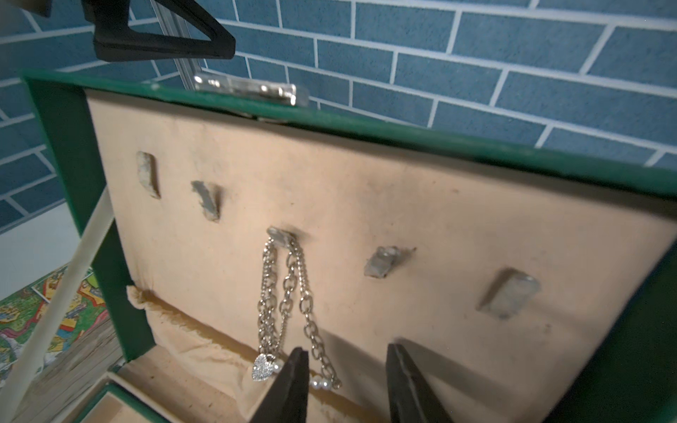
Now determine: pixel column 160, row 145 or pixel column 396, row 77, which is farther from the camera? Pixel column 396, row 77.
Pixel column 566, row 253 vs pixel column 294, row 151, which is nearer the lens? Pixel column 566, row 253.
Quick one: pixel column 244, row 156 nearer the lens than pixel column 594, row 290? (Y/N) N.
